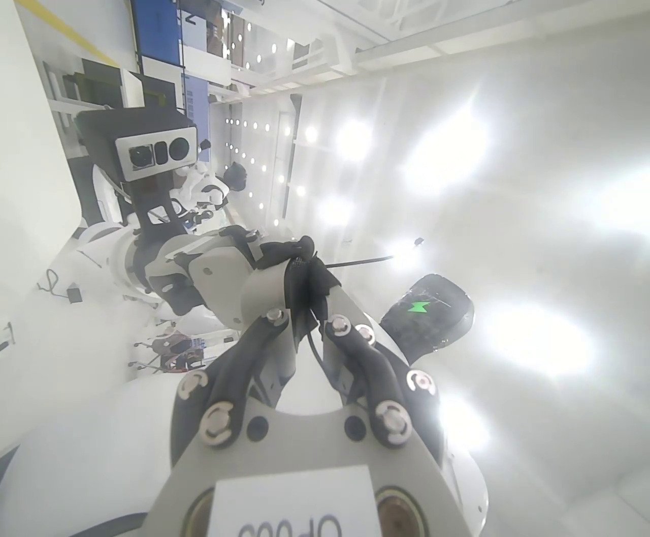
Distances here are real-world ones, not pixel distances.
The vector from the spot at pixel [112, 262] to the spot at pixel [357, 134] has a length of 4.94 m.
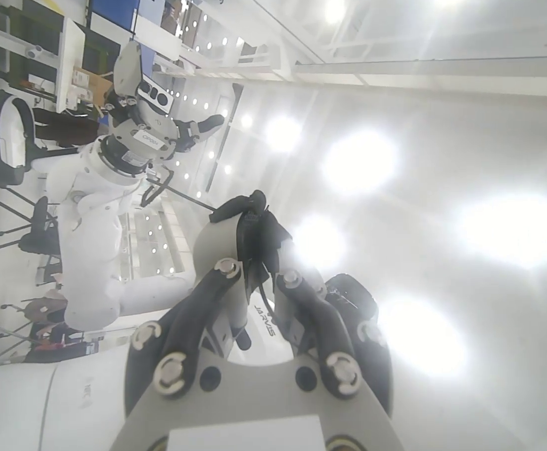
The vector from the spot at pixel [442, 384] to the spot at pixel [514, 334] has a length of 0.96 m.
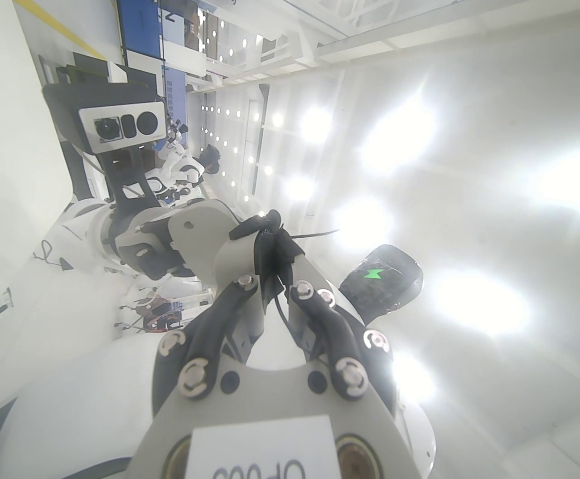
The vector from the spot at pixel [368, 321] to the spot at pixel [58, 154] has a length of 0.97 m.
